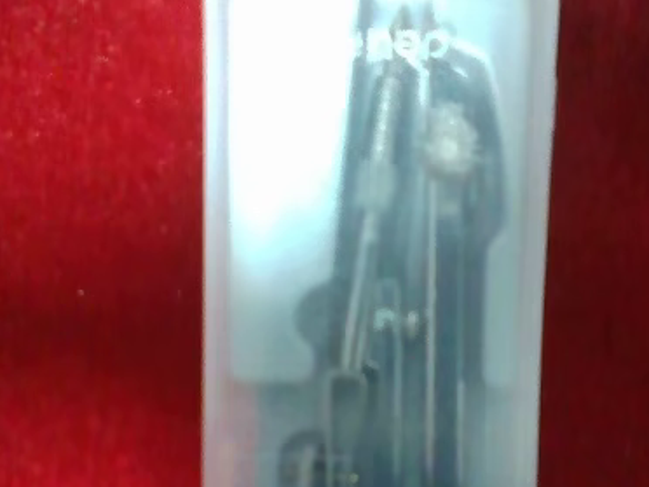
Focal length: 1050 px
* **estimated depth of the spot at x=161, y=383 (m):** 0.129
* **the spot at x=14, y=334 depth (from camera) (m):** 0.131
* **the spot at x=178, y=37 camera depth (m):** 0.129
